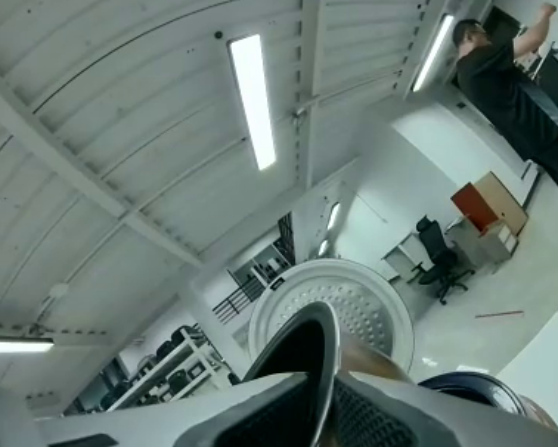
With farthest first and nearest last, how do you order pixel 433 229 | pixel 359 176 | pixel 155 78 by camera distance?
pixel 359 176 → pixel 433 229 → pixel 155 78

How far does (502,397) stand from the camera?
0.102 m

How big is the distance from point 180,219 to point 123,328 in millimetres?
2025

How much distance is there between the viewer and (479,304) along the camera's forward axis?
1.570m

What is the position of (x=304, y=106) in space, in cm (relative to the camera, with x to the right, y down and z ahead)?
(21.4, -111.4, 204.9)

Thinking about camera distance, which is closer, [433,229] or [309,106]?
[309,106]

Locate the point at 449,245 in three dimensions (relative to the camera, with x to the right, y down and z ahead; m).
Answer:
(2.323, 0.237, 2.501)

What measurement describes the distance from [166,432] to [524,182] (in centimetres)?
459.4

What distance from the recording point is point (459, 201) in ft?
7.780

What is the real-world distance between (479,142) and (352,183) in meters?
2.447

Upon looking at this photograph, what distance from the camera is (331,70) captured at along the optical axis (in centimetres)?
223.1

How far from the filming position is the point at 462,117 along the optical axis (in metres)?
2.949

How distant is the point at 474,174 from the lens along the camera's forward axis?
2416mm

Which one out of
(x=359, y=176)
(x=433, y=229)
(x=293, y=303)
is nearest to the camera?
(x=293, y=303)

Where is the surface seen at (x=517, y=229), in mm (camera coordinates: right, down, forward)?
(2921, -58, 1838)

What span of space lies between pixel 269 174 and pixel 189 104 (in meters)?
1.530

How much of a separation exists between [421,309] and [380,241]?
81.11 inches

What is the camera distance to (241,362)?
8.441 feet

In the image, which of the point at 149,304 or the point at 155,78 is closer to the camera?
the point at 155,78

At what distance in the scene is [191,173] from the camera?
2203mm

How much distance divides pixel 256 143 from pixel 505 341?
2.484 m

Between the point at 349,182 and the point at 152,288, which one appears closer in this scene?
the point at 152,288

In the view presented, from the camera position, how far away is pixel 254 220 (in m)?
3.441
